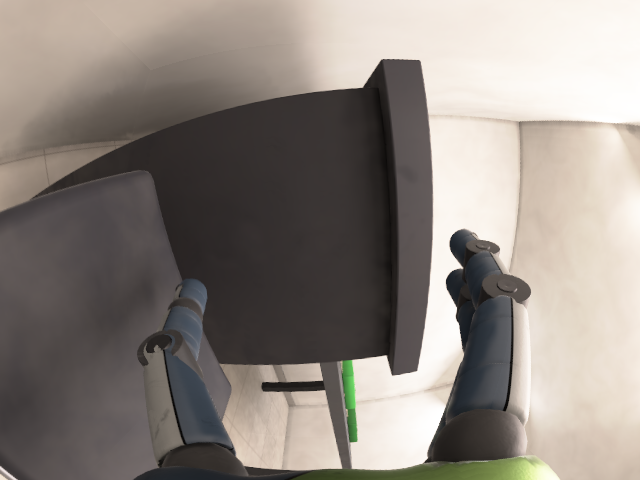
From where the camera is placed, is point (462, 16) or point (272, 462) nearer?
point (462, 16)

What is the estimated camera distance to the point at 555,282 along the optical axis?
139.1 centimetres

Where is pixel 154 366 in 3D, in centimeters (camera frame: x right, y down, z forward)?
(-5.3, 4.0, 6.1)

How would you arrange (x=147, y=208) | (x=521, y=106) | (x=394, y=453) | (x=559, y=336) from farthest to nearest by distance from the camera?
1. (x=394, y=453)
2. (x=559, y=336)
3. (x=521, y=106)
4. (x=147, y=208)

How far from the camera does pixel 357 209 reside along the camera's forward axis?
0.733ft

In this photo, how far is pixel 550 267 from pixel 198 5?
2479 millimetres

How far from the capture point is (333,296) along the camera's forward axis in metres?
0.256

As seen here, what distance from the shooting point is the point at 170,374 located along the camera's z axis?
0.192 ft

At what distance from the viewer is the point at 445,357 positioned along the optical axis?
97.69 inches

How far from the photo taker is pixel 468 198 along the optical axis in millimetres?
1838

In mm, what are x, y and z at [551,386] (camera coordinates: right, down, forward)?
(2024, 1281, 1247)

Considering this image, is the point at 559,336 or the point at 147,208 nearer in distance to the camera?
the point at 147,208

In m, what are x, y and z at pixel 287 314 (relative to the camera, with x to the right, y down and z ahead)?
(-0.036, 0.081, 0.265)

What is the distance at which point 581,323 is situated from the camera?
3.456 ft

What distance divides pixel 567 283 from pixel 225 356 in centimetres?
226.2

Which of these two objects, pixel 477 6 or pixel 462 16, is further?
pixel 462 16

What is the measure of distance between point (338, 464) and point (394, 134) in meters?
3.064

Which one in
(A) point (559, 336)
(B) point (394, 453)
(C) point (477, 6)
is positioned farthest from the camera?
(B) point (394, 453)

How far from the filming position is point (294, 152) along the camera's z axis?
0.206 meters

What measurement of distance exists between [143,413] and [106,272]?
0.082 metres

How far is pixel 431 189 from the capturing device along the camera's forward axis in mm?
196

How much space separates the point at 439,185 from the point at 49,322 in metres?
2.103

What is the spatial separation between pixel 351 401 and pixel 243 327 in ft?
3.197
